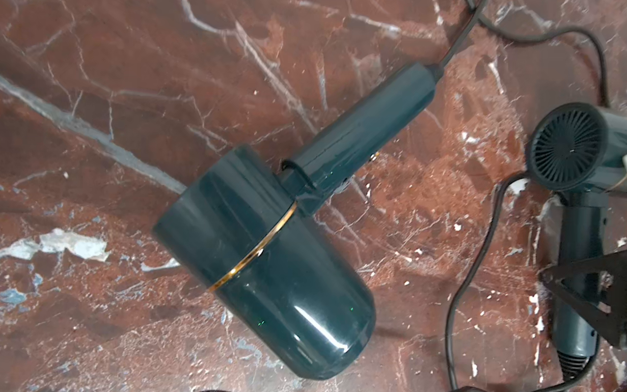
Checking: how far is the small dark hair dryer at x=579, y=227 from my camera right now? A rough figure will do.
11 inches
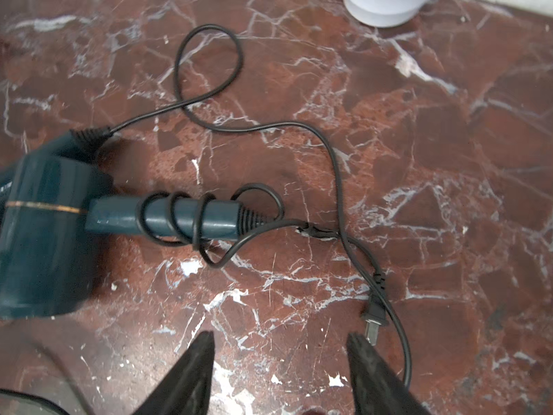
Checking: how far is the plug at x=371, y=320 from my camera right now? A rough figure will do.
7 inches
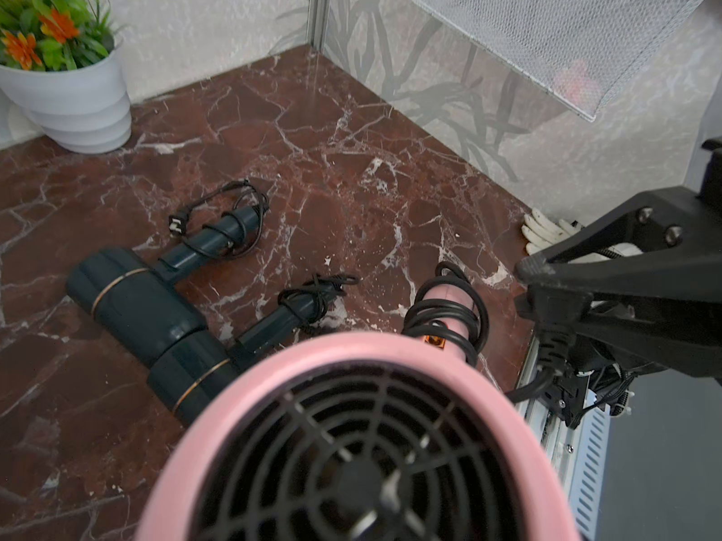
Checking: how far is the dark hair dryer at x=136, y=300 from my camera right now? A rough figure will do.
12 inches
